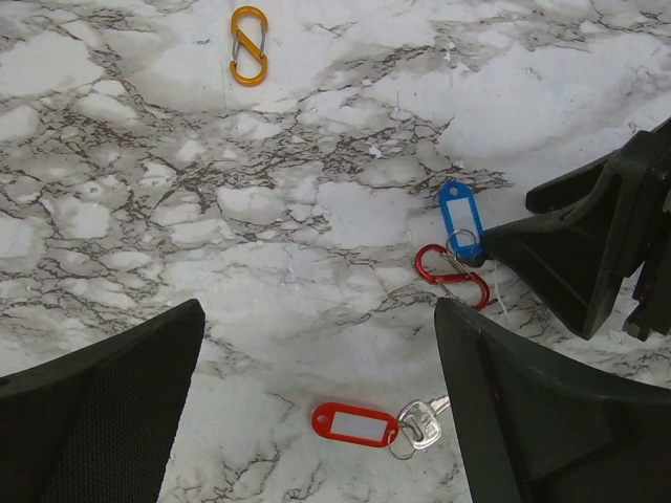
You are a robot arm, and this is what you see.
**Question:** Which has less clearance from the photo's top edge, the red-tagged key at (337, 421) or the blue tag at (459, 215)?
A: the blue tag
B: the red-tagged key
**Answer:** A: the blue tag

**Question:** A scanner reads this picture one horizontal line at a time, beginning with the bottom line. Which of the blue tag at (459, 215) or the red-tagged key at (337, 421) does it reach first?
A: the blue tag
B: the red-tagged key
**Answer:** B: the red-tagged key

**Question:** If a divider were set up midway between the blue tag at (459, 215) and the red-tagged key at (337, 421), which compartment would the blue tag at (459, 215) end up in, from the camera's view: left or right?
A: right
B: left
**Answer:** A: right

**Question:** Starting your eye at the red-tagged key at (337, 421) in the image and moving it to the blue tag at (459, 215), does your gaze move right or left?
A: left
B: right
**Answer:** B: right

